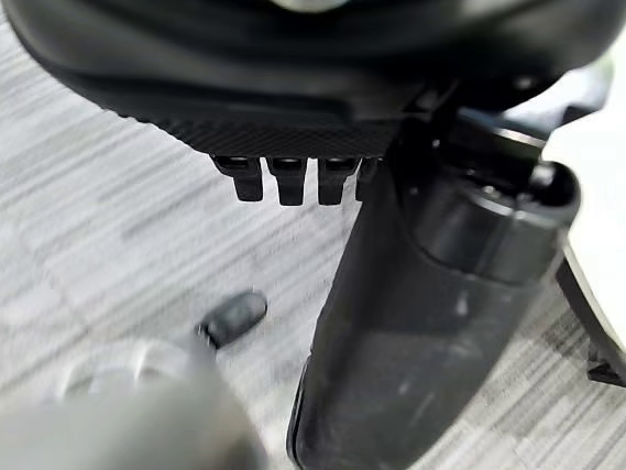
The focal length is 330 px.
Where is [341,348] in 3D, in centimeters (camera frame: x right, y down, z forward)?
(0.5, 2.1, 6.0)

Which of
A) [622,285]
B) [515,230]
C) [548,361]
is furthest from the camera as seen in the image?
[548,361]

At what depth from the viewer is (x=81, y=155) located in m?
0.614

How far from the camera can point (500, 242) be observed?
0.145 feet

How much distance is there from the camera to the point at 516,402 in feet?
2.224

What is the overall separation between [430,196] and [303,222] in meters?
0.608

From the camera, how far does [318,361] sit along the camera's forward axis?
0.220ft

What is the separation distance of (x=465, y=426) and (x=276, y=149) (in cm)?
76.4

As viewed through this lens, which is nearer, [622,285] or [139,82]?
[139,82]

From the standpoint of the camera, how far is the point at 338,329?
0.200ft

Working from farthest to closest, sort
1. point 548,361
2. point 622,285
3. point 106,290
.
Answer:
1. point 548,361
2. point 106,290
3. point 622,285

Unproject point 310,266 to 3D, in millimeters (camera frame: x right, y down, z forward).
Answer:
(-4, 62, 640)

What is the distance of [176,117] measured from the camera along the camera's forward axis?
2.51 inches

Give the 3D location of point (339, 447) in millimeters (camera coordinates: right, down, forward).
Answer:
(6, 44, 68)

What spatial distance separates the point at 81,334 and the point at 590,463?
3.432 ft

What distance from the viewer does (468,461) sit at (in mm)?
636

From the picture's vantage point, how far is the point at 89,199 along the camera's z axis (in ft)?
1.965

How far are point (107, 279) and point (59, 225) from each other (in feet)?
0.410

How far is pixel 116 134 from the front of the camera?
0.631 m

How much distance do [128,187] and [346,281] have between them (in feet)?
2.152

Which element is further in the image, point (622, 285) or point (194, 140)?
point (622, 285)

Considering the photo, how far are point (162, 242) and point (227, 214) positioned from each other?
12.5cm

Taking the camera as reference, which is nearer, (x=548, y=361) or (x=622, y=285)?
(x=622, y=285)
